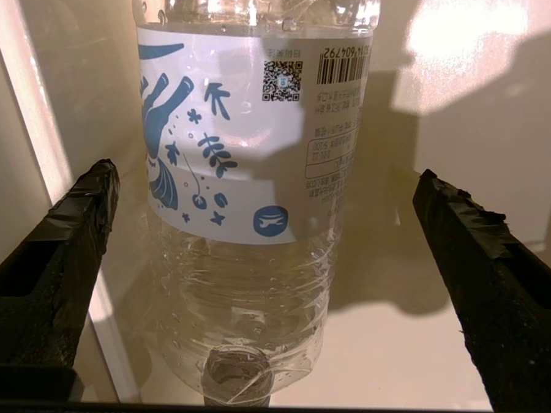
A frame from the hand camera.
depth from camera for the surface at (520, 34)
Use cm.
about 12.7cm
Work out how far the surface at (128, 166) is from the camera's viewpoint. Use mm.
about 150mm
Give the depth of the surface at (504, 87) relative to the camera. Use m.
about 0.134m
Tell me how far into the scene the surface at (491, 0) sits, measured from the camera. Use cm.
about 12.4cm
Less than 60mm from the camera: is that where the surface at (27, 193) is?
no
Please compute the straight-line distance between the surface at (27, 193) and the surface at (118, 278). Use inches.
about 1.9in
